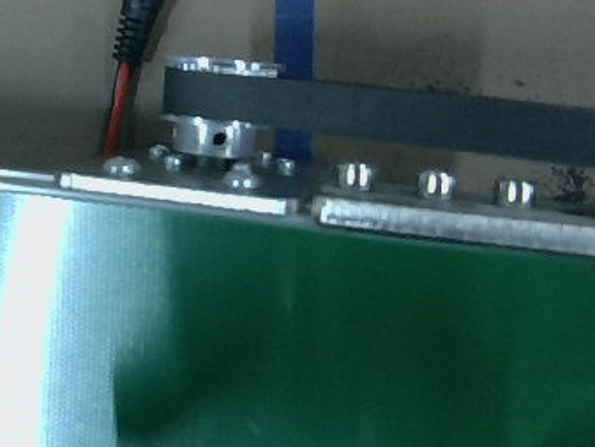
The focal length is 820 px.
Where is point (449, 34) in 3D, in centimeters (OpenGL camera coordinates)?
(3.7, 4.7, -20.8)

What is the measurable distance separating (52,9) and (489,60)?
116mm

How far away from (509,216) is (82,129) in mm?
125

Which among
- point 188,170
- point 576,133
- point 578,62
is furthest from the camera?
point 578,62

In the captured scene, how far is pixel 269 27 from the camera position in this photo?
0.21 metres

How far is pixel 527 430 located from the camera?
15.3cm

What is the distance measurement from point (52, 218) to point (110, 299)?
2.0 cm

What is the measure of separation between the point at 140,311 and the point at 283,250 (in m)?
0.03

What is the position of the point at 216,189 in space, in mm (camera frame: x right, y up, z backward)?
(-15, 6, -154)

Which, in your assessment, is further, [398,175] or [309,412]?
[398,175]

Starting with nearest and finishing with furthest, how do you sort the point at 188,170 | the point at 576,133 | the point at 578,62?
the point at 576,133 → the point at 188,170 → the point at 578,62

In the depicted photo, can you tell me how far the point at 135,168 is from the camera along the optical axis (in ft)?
0.53

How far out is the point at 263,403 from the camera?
0.520 ft

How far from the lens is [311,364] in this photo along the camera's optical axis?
0.16 m

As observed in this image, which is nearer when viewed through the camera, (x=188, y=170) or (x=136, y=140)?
(x=188, y=170)

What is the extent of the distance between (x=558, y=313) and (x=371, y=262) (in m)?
0.03

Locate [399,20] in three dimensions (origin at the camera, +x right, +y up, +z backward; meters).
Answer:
(0.026, 0.051, -0.208)

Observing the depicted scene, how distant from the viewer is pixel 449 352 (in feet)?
0.50

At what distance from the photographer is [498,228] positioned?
0.475 feet

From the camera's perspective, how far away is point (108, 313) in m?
0.16

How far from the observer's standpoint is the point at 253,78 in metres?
0.17

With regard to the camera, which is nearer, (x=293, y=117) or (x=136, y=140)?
(x=293, y=117)
